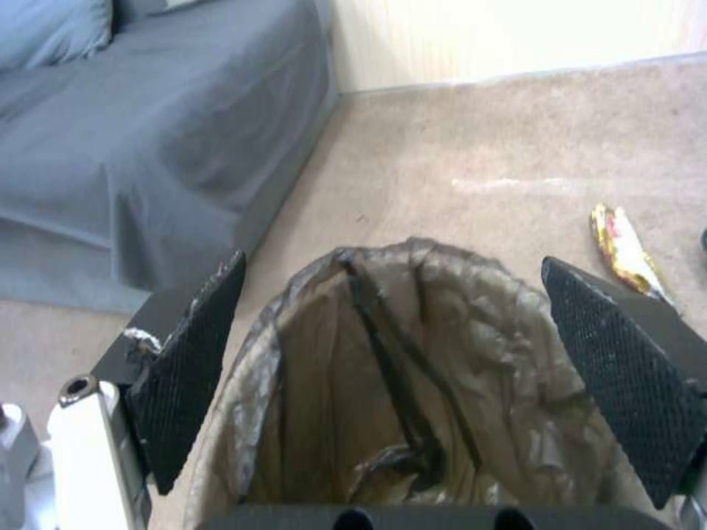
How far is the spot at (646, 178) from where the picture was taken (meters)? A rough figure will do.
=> Estimated at 0.67 meters.
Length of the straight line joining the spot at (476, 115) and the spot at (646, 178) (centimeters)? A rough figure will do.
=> Roughly 40 centimeters in a straight line.
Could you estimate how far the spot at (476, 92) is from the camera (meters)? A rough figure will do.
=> Maybe 1.03 meters.
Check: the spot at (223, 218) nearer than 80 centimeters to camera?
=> Yep.
